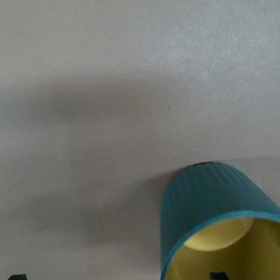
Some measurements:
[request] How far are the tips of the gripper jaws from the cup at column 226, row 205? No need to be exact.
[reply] About 0.07m from the cup at column 226, row 205.
